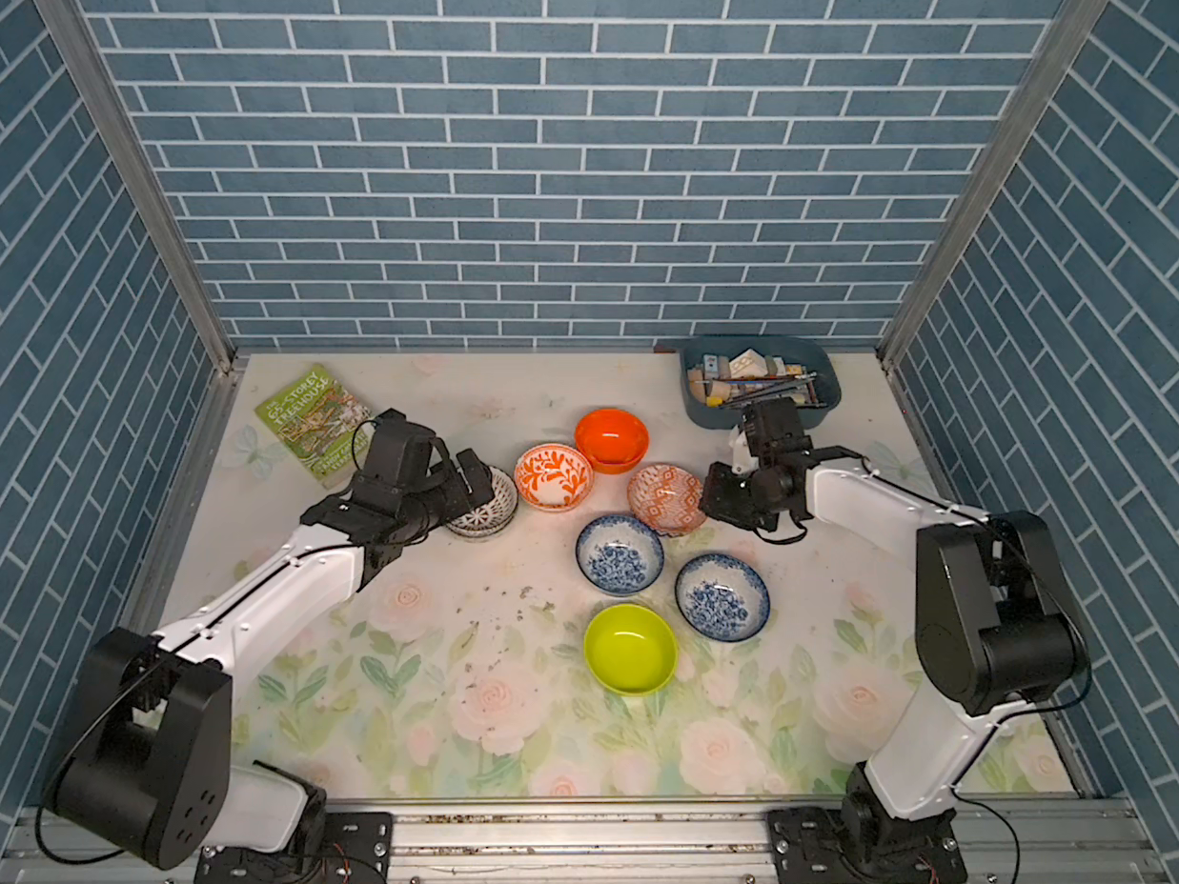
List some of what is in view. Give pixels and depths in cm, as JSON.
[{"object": "plain orange bowl", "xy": [610, 440], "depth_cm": 108.0}, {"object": "lime green bowl", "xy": [633, 650], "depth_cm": 89.3}]
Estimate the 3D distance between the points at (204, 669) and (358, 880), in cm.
43.1
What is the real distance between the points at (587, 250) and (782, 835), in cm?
81.1
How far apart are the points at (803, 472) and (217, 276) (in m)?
0.947
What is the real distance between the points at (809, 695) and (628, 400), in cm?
51.1
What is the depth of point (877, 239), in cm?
110.0
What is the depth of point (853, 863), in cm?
72.6
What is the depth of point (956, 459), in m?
1.098
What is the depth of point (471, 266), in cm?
113.2
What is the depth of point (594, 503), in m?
1.030
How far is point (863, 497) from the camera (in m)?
0.622
